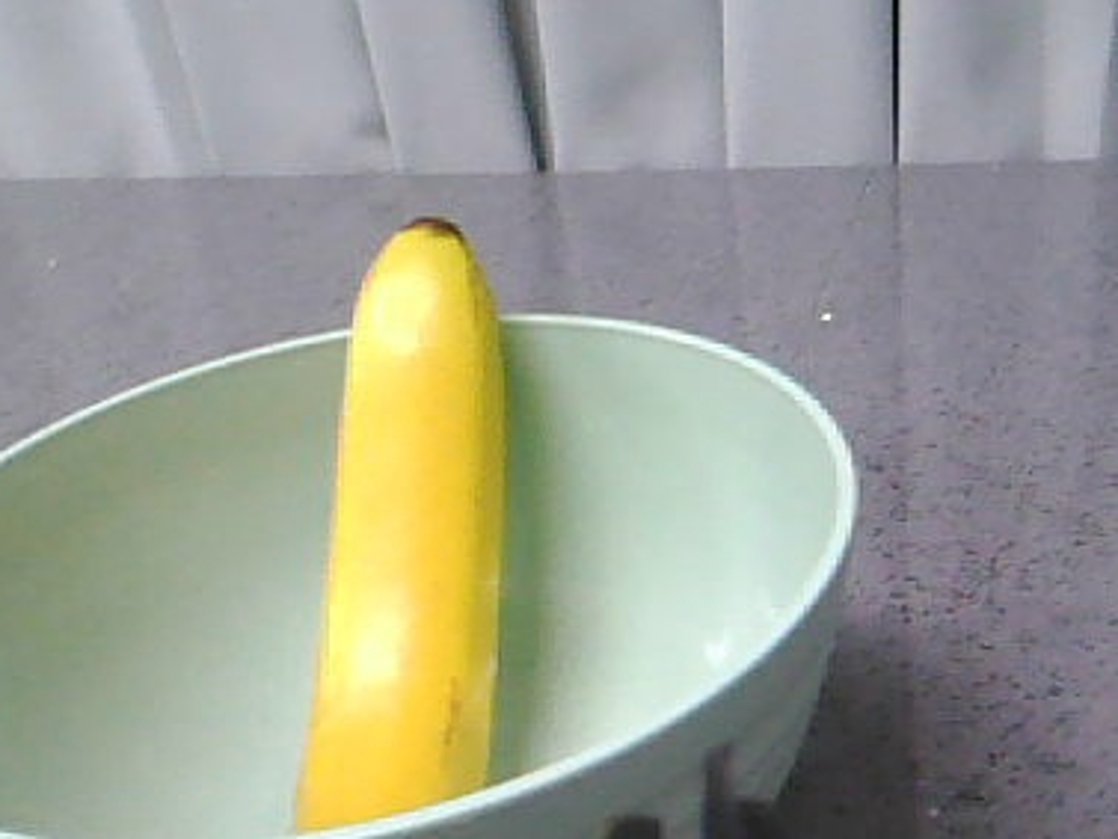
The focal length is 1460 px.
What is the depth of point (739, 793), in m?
0.256
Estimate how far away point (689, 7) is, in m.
0.767
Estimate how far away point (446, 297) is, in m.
0.347
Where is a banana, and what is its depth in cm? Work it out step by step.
Position in the image: (413, 544)
Edge pixels: (334, 521), (505, 541)
Span in pixels = sqrt((505 - 334)**2 + (541 - 521)**2) = 172 px
Physical span ~ 3.9 cm
Distance from the camera = focal length * physical span / span in pixels = 1460 * 3.9 / 172 = 33.1 cm
